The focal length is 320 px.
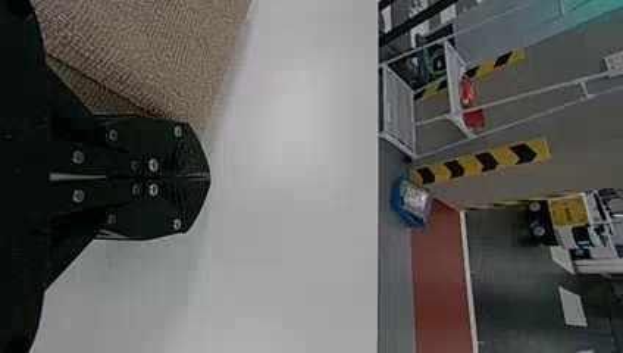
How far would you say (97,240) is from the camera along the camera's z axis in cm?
17.7

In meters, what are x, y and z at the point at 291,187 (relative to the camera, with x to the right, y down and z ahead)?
(-0.022, 0.011, 0.289)

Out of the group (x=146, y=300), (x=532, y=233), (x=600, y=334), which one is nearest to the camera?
(x=146, y=300)

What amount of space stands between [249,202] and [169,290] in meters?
0.085

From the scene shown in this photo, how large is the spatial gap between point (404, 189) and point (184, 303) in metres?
1.865

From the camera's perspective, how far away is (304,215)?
291mm

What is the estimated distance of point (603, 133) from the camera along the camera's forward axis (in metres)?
1.512

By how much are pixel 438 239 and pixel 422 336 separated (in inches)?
28.83

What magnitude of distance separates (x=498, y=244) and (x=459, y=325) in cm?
146.8

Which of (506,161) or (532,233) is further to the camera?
(532,233)

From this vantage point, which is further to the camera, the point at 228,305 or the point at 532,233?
the point at 532,233

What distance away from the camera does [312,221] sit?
29.6 centimetres

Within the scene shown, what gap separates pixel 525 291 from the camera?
12.344 ft

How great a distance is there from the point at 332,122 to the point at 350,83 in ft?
0.246

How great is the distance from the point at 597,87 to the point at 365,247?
1.903 m

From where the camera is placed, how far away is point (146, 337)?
183 millimetres

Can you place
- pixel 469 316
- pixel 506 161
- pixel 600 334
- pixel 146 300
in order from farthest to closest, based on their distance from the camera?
pixel 600 334, pixel 469 316, pixel 506 161, pixel 146 300

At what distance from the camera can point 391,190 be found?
2.061 metres

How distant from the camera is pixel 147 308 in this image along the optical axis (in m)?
0.188

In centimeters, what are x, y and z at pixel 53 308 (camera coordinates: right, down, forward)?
(-13.2, 6.7, 15.9)

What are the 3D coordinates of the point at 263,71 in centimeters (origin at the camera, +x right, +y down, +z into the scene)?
(-4.9, -9.7, 29.9)

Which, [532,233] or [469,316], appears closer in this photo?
[469,316]

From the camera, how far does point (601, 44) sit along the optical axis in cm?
162.8
